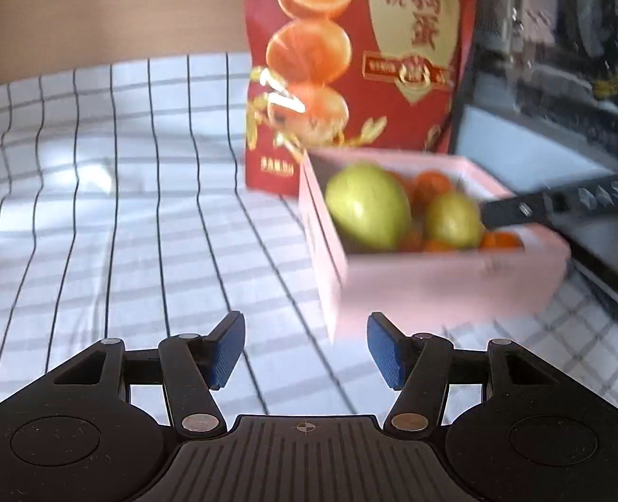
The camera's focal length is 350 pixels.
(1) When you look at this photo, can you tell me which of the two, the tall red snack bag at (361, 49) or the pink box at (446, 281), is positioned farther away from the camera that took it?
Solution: the tall red snack bag
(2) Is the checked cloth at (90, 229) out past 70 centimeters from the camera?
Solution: no
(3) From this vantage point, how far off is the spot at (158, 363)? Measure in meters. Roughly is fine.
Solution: 0.09 meters
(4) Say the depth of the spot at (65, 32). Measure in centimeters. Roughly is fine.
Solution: 28 centimeters
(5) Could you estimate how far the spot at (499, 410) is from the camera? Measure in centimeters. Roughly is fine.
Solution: 6 centimeters
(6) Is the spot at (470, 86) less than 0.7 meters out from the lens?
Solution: yes
